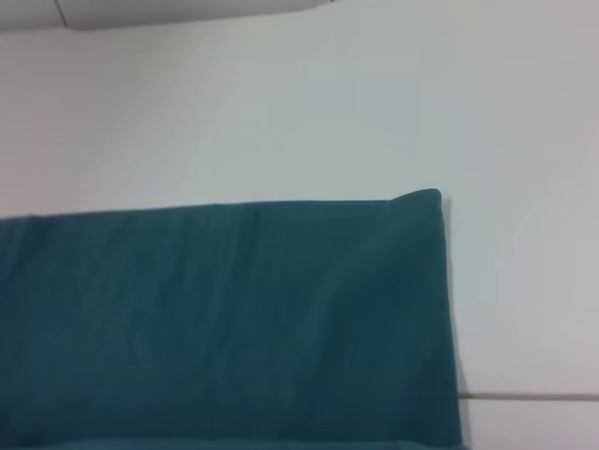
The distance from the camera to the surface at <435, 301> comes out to 0.376 metres.
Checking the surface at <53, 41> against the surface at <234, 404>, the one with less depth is the surface at <234, 404>.
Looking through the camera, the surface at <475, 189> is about 0.455 metres away.
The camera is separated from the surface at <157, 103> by 0.636 metres.
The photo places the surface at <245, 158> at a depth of 0.531 metres.
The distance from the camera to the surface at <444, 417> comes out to 0.316 metres.
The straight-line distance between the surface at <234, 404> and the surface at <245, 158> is 0.256 metres.
